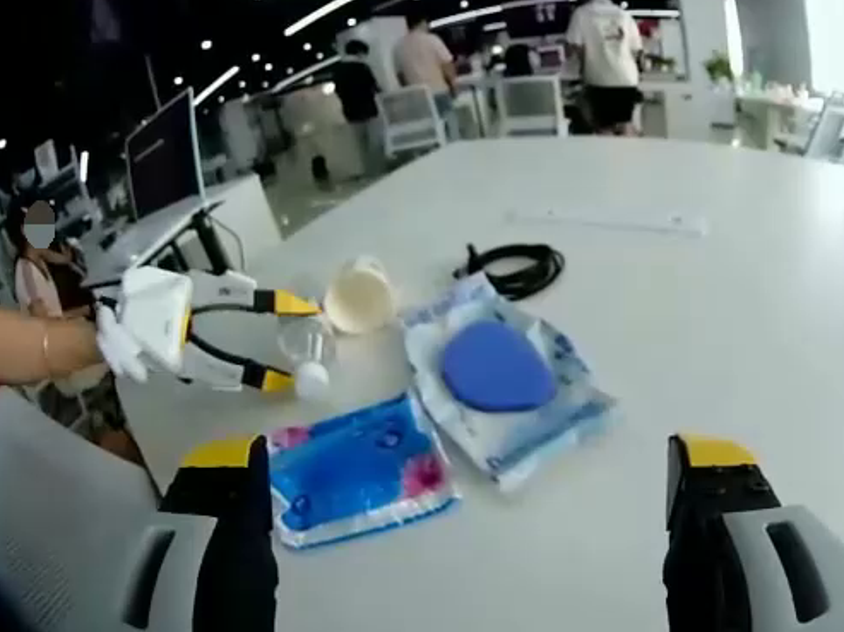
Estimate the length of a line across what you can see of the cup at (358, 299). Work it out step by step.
Physical span ≈ 7.2 cm
Endpoints: (343, 268), (373, 329)
Span in pixels = √((373 − 343)² + (329 − 268)²) = 68 px
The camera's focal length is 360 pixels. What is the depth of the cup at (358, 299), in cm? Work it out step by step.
Distance from the camera = focal length × physical span ÷ span in pixels = 360 × 7.2 ÷ 68 = 38.1 cm
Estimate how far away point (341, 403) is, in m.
0.291
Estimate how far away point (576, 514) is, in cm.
17.8
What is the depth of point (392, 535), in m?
0.184
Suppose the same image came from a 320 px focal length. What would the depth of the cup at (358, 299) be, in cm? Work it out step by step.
Distance from the camera = focal length × physical span ÷ span in pixels = 320 × 7.2 ÷ 68 = 33.9 cm
